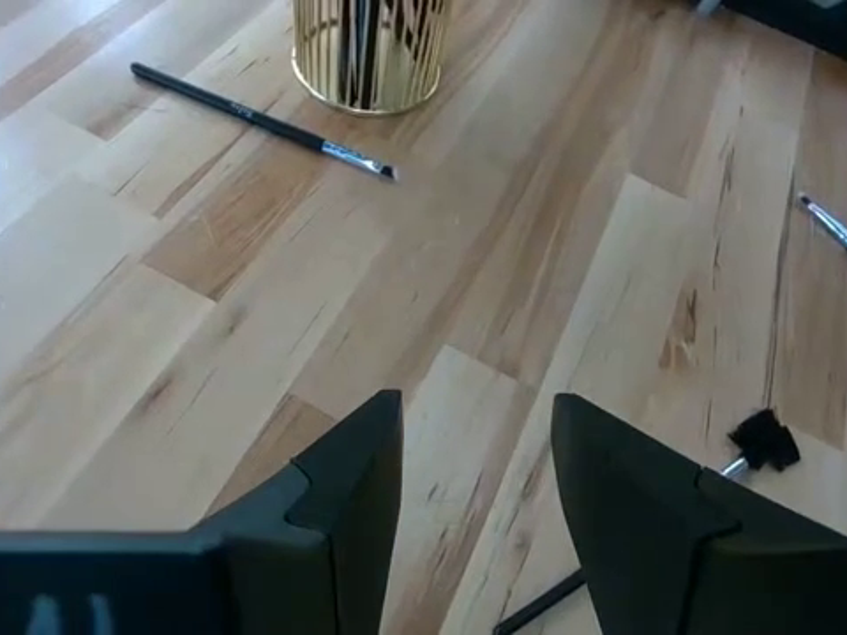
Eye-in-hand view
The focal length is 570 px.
Q1. If image x increased to the left instead, would the x of the thin brush seen at (281, 129) minus the x of the dark-handled brush seen at (763, 438) be positive or negative?
A1. positive

Q2. Does nudging the dark-handled brush seen at (763, 438) on its right side, as the camera sees it, move it farther or closer, relative to the thin brush seen at (281, 129)?
A2. closer

Q3. If your eyes travel up the frame, which of the dark-handled brush seen at (763, 438) or the thin brush seen at (281, 129) is the final one they meet?
A3. the thin brush

